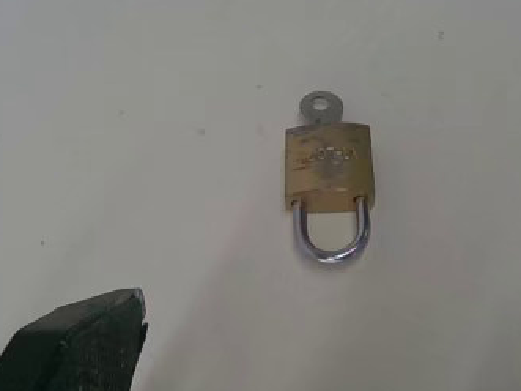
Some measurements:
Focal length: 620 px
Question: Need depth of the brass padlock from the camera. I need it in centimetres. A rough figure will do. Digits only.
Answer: 17

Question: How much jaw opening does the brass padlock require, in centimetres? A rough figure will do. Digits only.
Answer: 2

